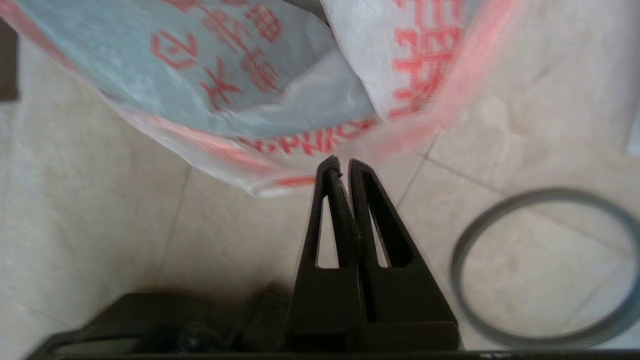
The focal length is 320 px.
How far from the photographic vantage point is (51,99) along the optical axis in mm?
505

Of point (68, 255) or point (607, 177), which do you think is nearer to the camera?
point (607, 177)

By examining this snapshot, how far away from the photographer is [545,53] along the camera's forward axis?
1.224 ft

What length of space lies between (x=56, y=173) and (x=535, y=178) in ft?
2.449

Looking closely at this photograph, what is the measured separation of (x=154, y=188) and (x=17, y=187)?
28.0 cm

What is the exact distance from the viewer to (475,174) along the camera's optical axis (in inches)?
16.93

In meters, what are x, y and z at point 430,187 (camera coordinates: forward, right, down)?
(0.448, 0.152, 0.009)

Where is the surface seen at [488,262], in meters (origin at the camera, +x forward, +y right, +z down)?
(0.466, 0.244, 0.118)

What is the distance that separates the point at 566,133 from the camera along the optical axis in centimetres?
39.4

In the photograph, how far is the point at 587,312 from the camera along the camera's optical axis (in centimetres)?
46.0

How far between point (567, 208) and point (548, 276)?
0.107 meters

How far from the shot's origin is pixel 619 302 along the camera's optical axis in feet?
1.463

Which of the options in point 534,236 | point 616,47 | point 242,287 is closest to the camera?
point 616,47

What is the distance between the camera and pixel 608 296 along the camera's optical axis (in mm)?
447

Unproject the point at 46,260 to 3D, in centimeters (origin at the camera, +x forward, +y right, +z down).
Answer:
(62.0, -53.4, 15.4)

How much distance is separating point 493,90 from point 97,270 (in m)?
0.725

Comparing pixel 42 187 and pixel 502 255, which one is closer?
pixel 502 255

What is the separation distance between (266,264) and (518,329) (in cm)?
40.5

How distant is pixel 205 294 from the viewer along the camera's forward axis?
570mm

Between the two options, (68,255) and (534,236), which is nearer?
(534,236)

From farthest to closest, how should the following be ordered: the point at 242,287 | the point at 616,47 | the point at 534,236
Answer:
the point at 242,287 > the point at 534,236 > the point at 616,47

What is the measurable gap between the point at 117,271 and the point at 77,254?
0.281ft

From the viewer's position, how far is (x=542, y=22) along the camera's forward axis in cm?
36.5
